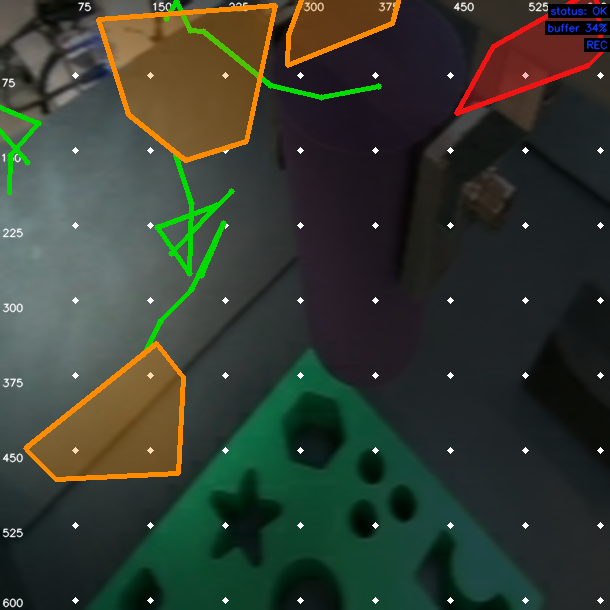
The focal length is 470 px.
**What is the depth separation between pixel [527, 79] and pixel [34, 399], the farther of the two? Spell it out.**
twelve inches

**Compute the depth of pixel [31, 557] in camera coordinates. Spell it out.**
sixteen inches

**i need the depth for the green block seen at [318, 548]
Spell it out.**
fourteen inches

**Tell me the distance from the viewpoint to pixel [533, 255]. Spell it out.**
twenty inches

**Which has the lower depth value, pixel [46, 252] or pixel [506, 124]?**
pixel [506, 124]

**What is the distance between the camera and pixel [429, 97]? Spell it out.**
four inches

